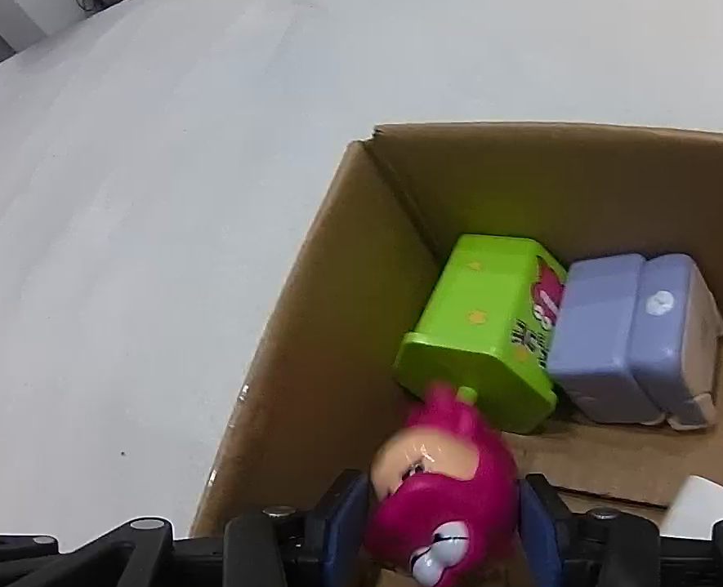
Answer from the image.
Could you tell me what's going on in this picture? A gripper is holding a small magenta toy figure with a cartoon face over a cardboard box. Inside the box are a bright green toy container and a lilac blocky object, with part of something white at the right edge. The box sits on a broad white surface.
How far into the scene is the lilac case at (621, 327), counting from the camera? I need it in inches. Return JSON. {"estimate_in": 6.7}
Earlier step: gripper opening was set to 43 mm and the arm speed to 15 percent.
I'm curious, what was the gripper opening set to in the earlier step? The gripper opening was set to 43 mm.
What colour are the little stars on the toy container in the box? Yellow-orange
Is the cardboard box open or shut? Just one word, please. Open
